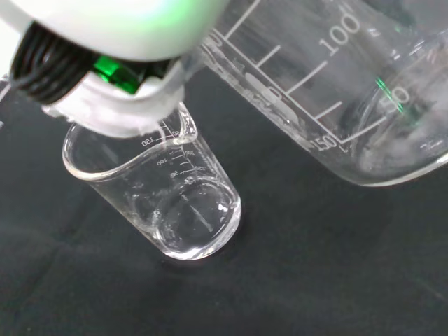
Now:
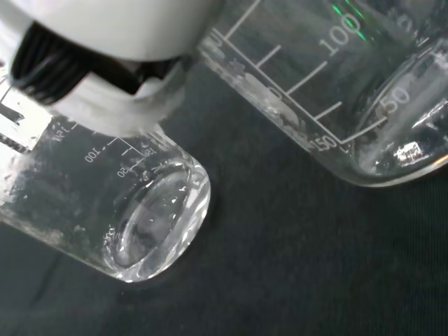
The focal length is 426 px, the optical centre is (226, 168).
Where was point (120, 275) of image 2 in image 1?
[168, 252]
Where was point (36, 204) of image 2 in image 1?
[148, 210]
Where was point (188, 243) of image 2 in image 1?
[220, 246]
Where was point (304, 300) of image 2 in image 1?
[301, 315]
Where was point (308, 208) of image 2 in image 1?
[311, 258]
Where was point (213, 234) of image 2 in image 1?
[241, 247]
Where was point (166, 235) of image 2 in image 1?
[208, 237]
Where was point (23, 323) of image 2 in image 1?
[57, 250]
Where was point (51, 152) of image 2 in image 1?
[169, 182]
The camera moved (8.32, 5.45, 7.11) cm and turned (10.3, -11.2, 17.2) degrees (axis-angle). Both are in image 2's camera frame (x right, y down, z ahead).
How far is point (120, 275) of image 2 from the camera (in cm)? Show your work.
Match in image 1: (168, 252)
Lens distortion: small
Corrected for the turn = (168, 252) rotated by (-10.3, 11.2, -17.2) degrees = (291, 336)
Shift in x = 291 - 120 = 171 px
Pixels from centre = 291 - 226 = 65 px
Depth = (focal length × move right - pixels from centre × move ahead) / shift = (426 × 8.32 - 65 × 7.11) / 171 = (3544.32 - 462.15) / 171 = 3082.17 / 171 = 18.0 cm
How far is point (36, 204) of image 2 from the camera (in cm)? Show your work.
Match in image 1: (148, 210)
Lens distortion: small
Corrected for the turn = (148, 210) rotated by (-10.3, 11.2, -17.2) degrees = (258, 297)
Shift in x = 258 - 36 = 222 px
Pixels from centre = 258 - 226 = 32 px
Depth = (focal length × move right - pixels from centre × move ahead) / shift = (426 × 8.32 - 32 × 7.11) / 222 = (3544.32 - 227.52) / 222 = 3316.8 / 222 = 14.9 cm
